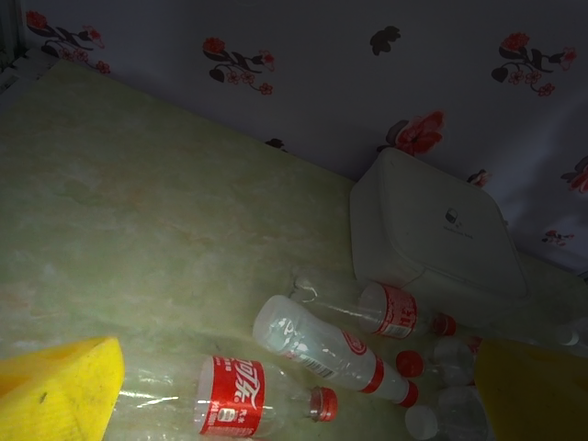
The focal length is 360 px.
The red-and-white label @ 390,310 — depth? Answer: Its depth is about 426 mm.
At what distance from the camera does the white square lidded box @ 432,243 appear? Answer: Roughly 482 mm from the viewpoint.
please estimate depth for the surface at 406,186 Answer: About 538 mm.
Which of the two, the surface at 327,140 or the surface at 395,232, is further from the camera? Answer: The surface at 327,140 is the farther one.
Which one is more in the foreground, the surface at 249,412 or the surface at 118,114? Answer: The surface at 249,412 is closest.
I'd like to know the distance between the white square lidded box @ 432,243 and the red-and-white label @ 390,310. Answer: It's about 118 mm.
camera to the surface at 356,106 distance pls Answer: About 560 mm.
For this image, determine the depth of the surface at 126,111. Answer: That's 504 mm.
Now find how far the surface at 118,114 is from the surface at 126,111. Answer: Around 14 mm.
